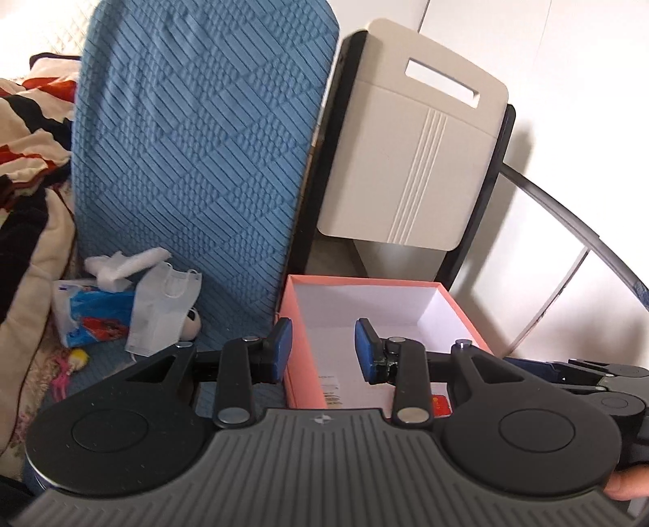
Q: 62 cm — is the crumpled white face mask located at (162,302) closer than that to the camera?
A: yes
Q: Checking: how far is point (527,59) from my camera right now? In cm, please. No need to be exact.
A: approx. 51 cm
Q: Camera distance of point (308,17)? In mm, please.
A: approx. 297 mm
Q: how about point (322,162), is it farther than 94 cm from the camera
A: no
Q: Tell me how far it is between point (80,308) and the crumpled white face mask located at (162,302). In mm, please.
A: approx. 131 mm
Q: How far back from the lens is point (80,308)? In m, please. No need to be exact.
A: approx. 0.31 m
